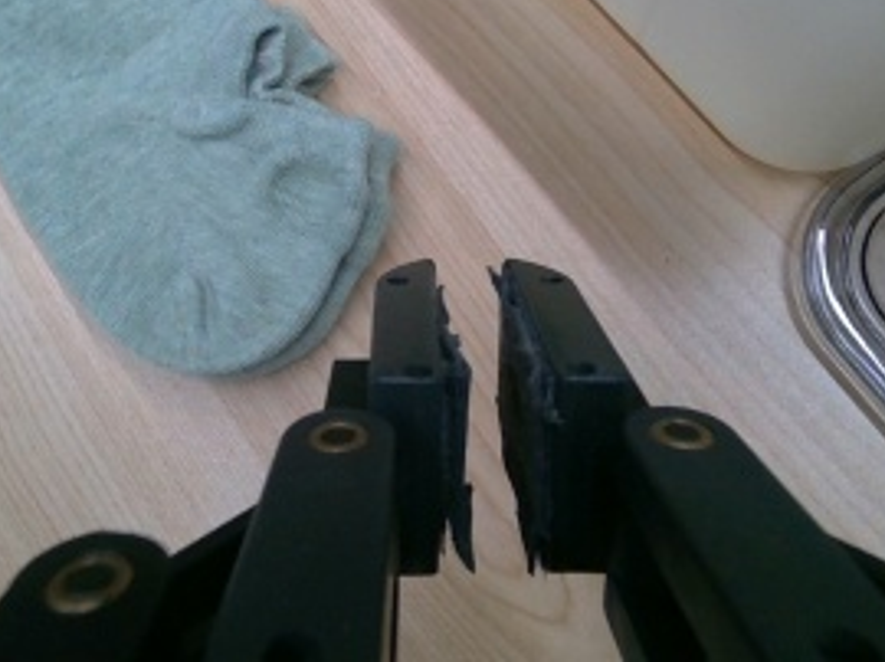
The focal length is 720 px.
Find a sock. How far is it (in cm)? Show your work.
Location: (198, 188)
Endpoints: (18, 209), (282, 10)
Apparent span = √((282 - 18)² + (209 - 10)²) = 331 px
Real span ≈ 8.7 cm
Depth = focal length × real span / apparent span = 720 × 8.7 / 331 = 18.9 cm
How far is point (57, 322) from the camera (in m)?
0.178
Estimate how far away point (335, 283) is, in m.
0.176
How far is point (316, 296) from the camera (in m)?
0.173
